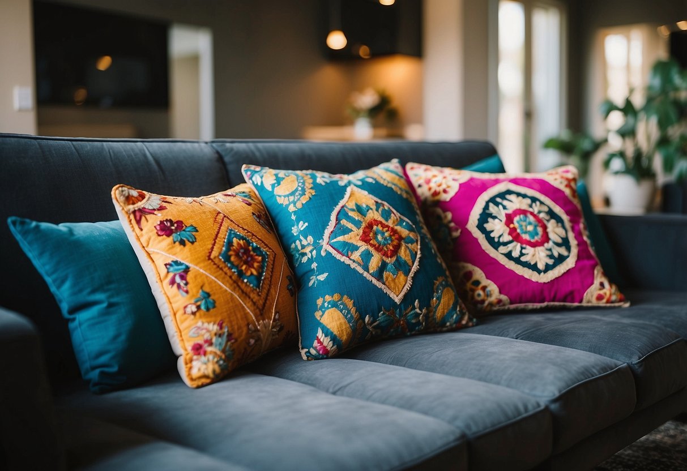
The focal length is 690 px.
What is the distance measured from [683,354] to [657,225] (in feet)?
2.19

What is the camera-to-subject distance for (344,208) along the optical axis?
1484 millimetres

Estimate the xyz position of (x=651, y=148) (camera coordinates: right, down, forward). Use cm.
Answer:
(218, -62, 492)

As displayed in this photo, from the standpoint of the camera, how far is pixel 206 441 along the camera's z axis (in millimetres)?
952

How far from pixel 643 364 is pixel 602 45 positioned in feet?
21.8

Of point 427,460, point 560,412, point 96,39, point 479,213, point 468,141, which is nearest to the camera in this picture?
point 427,460

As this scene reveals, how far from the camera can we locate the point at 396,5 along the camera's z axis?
17.1 feet

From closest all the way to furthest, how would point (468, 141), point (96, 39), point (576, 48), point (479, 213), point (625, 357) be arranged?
point (625, 357) < point (479, 213) < point (468, 141) < point (96, 39) < point (576, 48)

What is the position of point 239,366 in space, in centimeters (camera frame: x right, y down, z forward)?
(-19, 24, 128)

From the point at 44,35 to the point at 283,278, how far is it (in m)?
3.31

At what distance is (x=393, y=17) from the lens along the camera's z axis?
528 centimetres

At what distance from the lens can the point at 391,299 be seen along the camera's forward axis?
1.43 meters

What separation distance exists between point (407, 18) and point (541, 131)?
243 cm

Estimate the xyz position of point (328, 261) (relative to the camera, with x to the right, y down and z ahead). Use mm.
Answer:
(-31, 53, 1403)

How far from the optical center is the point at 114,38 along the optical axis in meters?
4.39

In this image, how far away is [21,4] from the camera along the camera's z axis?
3559 millimetres

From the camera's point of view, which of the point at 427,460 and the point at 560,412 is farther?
the point at 560,412

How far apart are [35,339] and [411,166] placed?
1.31 meters

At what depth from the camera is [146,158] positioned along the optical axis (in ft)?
5.19

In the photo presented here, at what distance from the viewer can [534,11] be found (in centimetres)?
683

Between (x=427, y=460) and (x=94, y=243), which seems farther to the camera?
(x=94, y=243)

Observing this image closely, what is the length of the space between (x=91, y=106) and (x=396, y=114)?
2464mm

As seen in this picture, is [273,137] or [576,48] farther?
[576,48]
